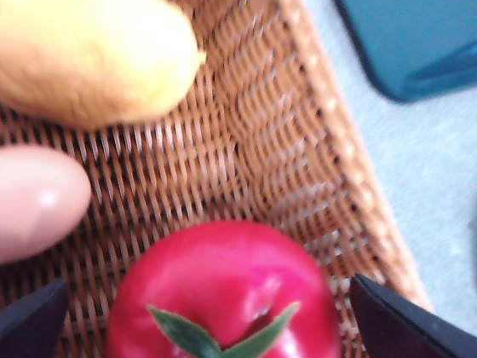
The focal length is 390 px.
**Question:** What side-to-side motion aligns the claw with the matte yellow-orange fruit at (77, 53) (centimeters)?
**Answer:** left: 5.0 cm

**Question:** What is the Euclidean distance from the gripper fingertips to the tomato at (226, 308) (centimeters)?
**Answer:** 1.3 cm

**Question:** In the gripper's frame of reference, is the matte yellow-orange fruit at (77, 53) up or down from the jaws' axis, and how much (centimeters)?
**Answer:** up: 6.9 cm

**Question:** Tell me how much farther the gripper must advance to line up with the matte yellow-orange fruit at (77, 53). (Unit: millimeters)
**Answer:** 47 mm

